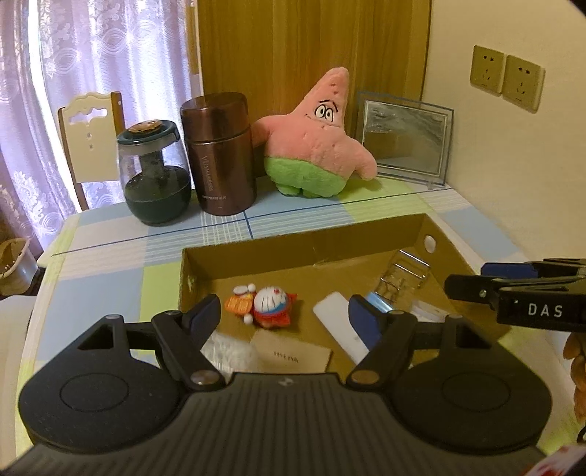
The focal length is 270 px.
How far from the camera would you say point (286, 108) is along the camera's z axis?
1.584 feet

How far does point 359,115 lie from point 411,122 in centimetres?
11.1

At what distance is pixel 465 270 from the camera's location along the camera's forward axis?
0.280 meters

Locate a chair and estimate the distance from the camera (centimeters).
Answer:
[90,136], 84.8 centimeters

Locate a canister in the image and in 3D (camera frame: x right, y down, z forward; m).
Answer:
(222, 154), at (-0.097, -0.120, 0.399)

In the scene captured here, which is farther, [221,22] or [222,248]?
[221,22]

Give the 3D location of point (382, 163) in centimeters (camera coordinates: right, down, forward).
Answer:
(20.4, -14.8, 54.4)

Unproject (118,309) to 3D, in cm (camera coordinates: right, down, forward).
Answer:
(-22.0, 10.1, 30.3)

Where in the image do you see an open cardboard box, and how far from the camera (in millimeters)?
(303, 253), 351 millimeters

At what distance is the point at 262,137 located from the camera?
455mm

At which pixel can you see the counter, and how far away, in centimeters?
(110, 264), 36.3 centimeters

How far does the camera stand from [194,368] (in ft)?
0.208

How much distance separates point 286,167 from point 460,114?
398mm

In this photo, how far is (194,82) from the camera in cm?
107.8

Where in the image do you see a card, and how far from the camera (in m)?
(293, 353), 0.263 m

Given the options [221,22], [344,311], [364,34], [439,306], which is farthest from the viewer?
[364,34]

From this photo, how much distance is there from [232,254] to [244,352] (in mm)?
159

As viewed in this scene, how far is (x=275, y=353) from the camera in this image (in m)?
0.265

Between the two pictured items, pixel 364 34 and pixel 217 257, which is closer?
pixel 217 257

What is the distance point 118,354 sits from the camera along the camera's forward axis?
61 mm

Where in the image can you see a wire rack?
(402, 275)

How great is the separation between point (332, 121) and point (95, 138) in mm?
954

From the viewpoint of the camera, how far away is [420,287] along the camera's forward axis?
335mm
